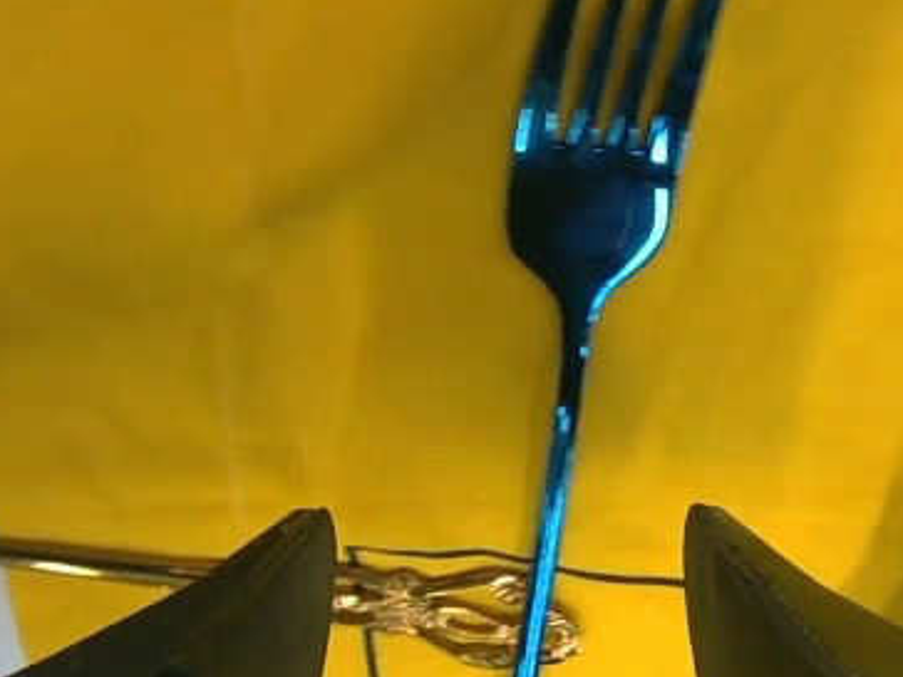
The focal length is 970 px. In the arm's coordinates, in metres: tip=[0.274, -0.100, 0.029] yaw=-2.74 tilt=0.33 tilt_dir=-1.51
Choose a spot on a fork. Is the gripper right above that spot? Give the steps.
Fork: pixel (591, 221)
Going straight down, the gripper lands at: (495, 472)
Error right in the picture ~ 0.014 m
Error up in the picture ~ 0.045 m
Picture right, in the arm's axes = (cos(yaw), sin(yaw)) = (cos(-2.74), sin(-2.74)) = (-0.920, -0.391)
Picture up, in the arm's axes = (-sin(yaw), cos(yaw)) = (0.391, -0.920)
Move = error right * picture right + error up * picture up = 0.014 * (-0.920, -0.391) + 0.045 * (0.391, -0.920) = (0.005, -0.047) m
Goal = tip + move = (0.274, -0.100) + (0.005, -0.047) = (0.279, -0.147) m
Distance to move = sqrt(0.005**2 + (-0.047)**2) = 0.047 m
Lined up (within 0.02 m)? 0.047 >= 0.02, so no
